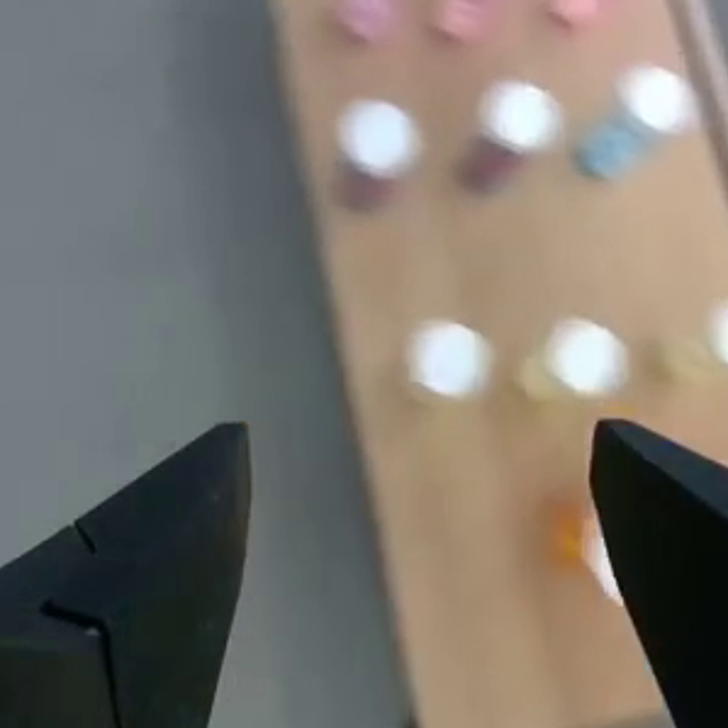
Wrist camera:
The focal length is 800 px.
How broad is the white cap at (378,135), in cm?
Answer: 2.9 centimeters
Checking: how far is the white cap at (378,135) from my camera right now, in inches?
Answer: 11.6 inches
